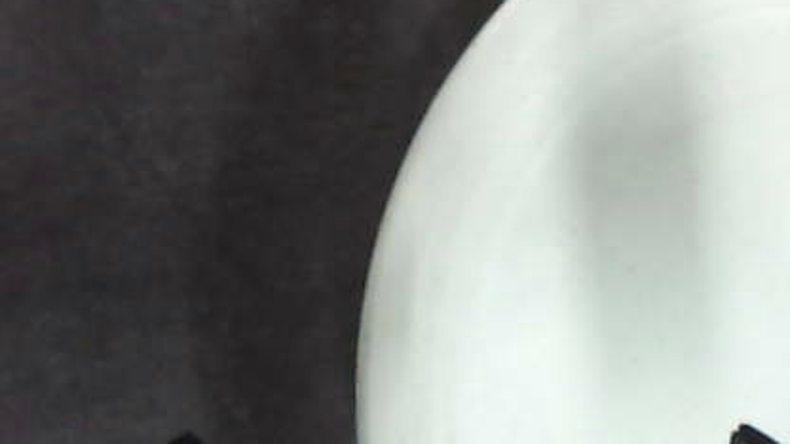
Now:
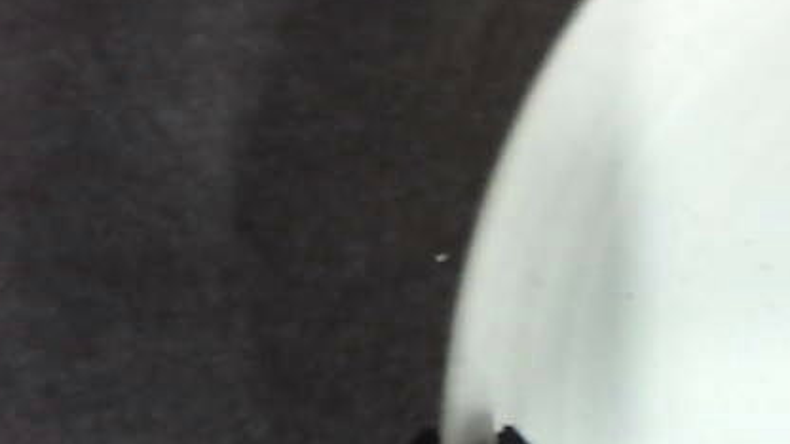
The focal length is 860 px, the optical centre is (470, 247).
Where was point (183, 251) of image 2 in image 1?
[178, 271]
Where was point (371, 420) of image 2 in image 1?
[332, 403]
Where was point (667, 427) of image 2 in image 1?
[574, 402]
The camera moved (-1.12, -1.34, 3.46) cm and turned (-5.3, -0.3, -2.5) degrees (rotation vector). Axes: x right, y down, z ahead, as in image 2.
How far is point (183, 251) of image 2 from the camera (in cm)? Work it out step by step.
Same point in image 1: (178, 271)
Lens distortion: small
Corrected for the turn = (178, 271) rotated by (5.3, 0.3, 2.5) degrees = (183, 179)
Disparity in y = 179 - 251 = -72 px
Pixels from centre = 179 - 247 = -68 px
Depth = (focal length * move down - pixels from centre * move ahead) / disparity = (860 * (-1.34) - (-68) * 3.46) / (-72) = (-1152.4 - (-235.28)) / (-72) = -917.12 / (-72) = 12.7 cm
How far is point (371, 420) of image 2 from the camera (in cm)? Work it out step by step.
Same point in image 1: (332, 403)
Lens distortion: small
Corrected for the turn = (332, 403) rotated by (5.3, 0.3, 2.5) degrees = (333, 316)
Disparity in y = 316 - 420 = -104 px
Pixels from centre = 316 - 247 = 69 px
Depth = (focal length * move down - pixels from centre * move ahead) / disparity = (860 * (-1.34) - 69 * 3.46) / (-104) = (-1152.4 - 238.74) / (-104) = -1391.14 / (-104) = 13.4 cm
